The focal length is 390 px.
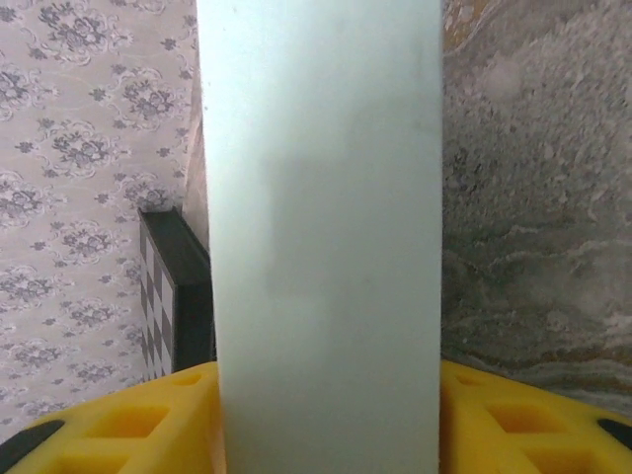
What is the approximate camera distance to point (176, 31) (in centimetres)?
38.4

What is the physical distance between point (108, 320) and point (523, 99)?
554 mm

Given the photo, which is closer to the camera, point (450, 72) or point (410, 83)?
point (410, 83)

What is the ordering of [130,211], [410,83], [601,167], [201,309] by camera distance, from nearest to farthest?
1. [410,83]
2. [601,167]
3. [201,309]
4. [130,211]

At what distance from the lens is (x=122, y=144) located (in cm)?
41.6

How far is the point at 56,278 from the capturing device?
45.4 centimetres

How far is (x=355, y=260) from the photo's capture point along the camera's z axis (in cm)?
6.6

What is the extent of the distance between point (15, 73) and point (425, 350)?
0.429 meters

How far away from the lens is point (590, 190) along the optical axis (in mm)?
102

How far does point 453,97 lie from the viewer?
134 mm

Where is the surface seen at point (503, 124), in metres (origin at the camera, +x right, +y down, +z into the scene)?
(0.057, -0.035, 0.120)

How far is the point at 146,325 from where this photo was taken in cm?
50.0

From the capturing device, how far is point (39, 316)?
0.465m

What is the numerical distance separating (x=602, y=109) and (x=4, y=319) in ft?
1.886

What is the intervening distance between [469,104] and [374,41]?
80 millimetres

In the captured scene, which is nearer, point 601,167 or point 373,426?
point 373,426

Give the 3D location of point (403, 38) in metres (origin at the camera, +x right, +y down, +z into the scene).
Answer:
(0.013, -0.032, 0.061)
